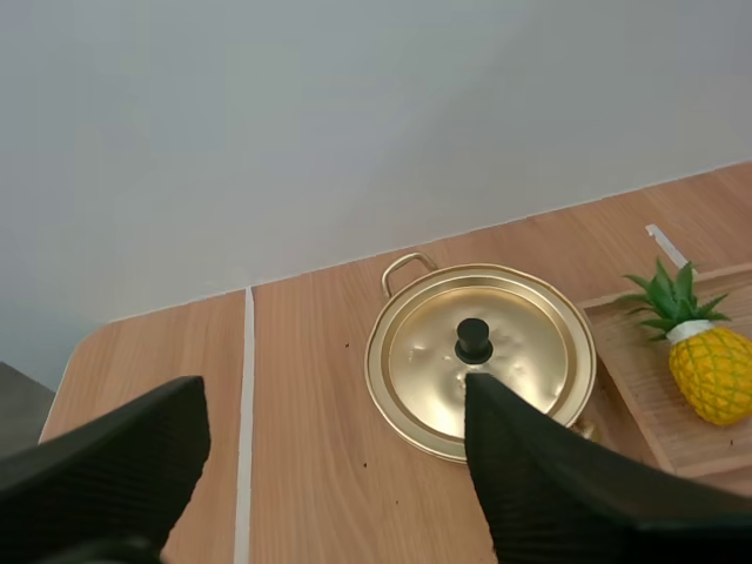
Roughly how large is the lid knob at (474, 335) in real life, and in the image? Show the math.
True size ≈ 3.3 cm
Edge pixels: (474, 319), (474, 363)
Size in the image = 363 − 319 = 44 px
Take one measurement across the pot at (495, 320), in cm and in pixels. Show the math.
True size ≈ 16.5 cm
Edge pixels: (368, 346), (593, 381)
Size in the image = √((593 − 368)² + (381 − 346)²) = 228 px
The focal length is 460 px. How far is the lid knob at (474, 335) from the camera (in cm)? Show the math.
Depth = focal length × true size ÷ size in the image = 460 × 3.3 ÷ 44 = 34.5 cm
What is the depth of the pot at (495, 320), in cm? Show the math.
Depth = focal length × true size ÷ size in the image = 460 × 16.5 ÷ 228 = 33.3 cm
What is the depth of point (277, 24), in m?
0.339
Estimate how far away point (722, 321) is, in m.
0.389
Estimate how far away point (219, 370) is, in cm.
46.6
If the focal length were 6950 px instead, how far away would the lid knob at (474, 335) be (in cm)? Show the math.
Depth = focal length × true size ÷ size in the image = 6950 × 3.3 ÷ 44 = 521.2 cm
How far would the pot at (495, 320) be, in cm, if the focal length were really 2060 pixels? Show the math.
Depth = focal length × true size ÷ size in the image = 2060 × 16.5 ÷ 228 = 149.1 cm
